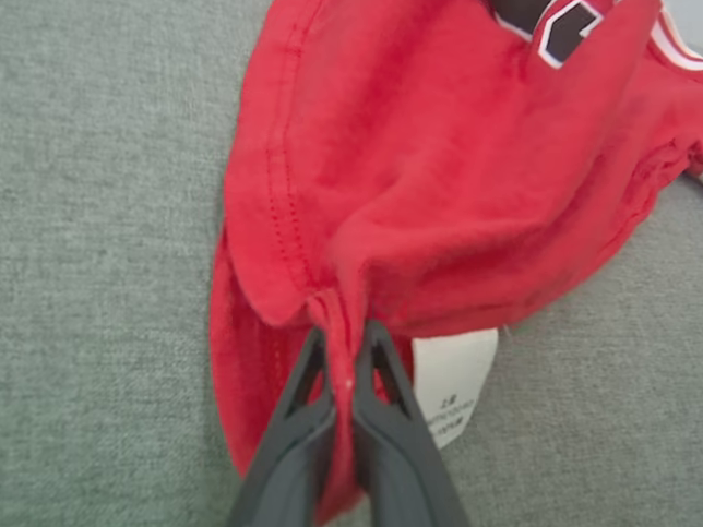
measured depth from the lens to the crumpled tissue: no crumpled tissue visible
